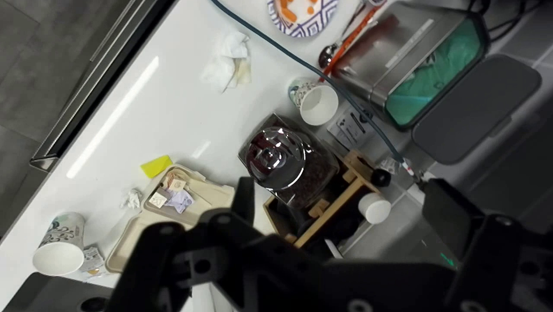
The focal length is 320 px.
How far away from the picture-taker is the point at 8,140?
138.4 cm

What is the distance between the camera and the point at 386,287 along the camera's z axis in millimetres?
85

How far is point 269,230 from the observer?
0.96 metres

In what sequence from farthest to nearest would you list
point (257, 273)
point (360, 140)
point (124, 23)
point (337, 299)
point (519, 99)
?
1. point (360, 140)
2. point (124, 23)
3. point (519, 99)
4. point (257, 273)
5. point (337, 299)

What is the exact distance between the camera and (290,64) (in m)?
0.72

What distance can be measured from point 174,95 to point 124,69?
0.355 ft

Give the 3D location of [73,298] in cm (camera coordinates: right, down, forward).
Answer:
(-53.5, 37.6, 84.1)

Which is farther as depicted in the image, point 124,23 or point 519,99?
point 124,23

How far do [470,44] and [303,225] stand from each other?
52.0cm

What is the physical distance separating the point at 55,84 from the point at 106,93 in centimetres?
90.4

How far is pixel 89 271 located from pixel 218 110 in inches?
20.88

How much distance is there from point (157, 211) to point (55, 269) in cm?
22.4

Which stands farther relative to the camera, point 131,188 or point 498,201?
point 131,188

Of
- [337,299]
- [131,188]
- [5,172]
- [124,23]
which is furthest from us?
[5,172]

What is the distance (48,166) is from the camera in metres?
0.67

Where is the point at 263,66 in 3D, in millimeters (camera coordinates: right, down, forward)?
(-28, -196, 697)

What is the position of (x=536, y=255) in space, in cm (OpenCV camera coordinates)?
(9.1, 3.5, 11.0)

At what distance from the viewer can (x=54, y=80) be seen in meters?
1.33

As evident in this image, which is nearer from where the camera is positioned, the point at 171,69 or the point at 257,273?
the point at 257,273

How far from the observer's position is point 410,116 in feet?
2.18

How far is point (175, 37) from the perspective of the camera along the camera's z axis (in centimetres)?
60.7

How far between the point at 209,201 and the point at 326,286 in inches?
30.42

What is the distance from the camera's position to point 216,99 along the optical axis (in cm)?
69.7
